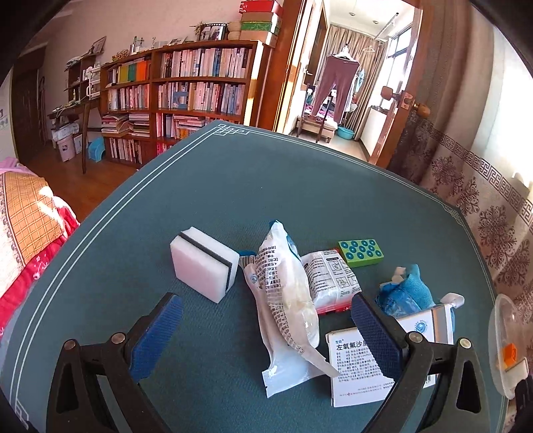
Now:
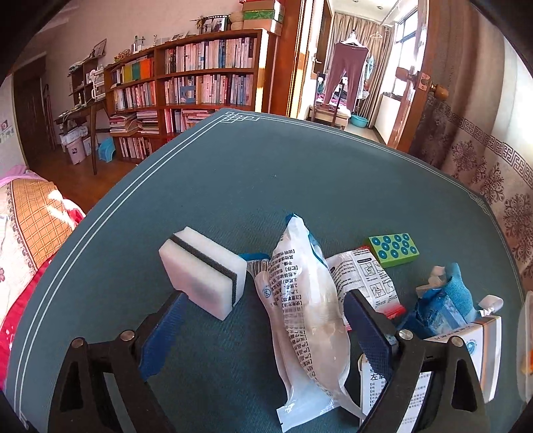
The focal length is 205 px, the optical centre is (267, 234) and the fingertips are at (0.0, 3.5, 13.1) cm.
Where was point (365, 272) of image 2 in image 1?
[332, 268]
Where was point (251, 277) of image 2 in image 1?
[240, 269]
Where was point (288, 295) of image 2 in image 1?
[270, 279]
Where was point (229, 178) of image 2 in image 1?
[221, 188]
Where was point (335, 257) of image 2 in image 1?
[308, 256]
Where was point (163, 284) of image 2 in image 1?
[164, 277]
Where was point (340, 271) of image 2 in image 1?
[312, 266]
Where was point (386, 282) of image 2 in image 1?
[350, 276]
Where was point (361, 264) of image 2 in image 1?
[329, 262]
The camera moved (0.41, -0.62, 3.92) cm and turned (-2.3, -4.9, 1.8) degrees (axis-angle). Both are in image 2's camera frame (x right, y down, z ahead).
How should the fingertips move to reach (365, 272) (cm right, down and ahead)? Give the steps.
Match in image 1: (332, 268)
Lens distortion: too large to triangulate
Depth ≈ 14.0 cm
Right of the camera ≈ 7.3 cm
Down from the camera ≈ 2.9 cm
Offset = (right, down, depth) − fingertips = (7.3, 2.9, 14.0) − (0.0, 3.5, 13.1) = (7.3, -0.6, 0.9) cm
Would closing now pinch that exact spot? no
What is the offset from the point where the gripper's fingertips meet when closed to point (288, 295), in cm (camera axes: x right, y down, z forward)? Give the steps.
Match in image 1: (270, 279)
Lens distortion: small
With the camera's turn undone = (270, 279) rotated by (2.3, 4.9, -1.8) degrees = (289, 270)
Parallax in y = 270 − 295 = -25 px
Pixels from centre = 270 − 234 = 36 px
Depth = (focal length × move down − pixels from centre × move ahead) ÷ parallax = (205 × (-0.62) − 36 × 3.92) ÷ (-25) = (-127.1 − 141.12) ÷ (-25) = -268.22 ÷ (-25) = 10.7 cm
Right of the camera = (x − centre x) × depth ÷ focal length = (288 − 267) × 10.7 ÷ 205 = 1.1 cm
Down from the camera = (y − centre y) × depth ÷ focal length = (295 − 234) × 10.7 ÷ 205 = 3.2 cm
Offset = (right, down, depth) − fingertips = (1.1, 3.2, 10.7) − (0.0, 3.5, 13.1) = (1.1, -0.3, -2.4) cm
Would closing now pinch that exact spot? yes
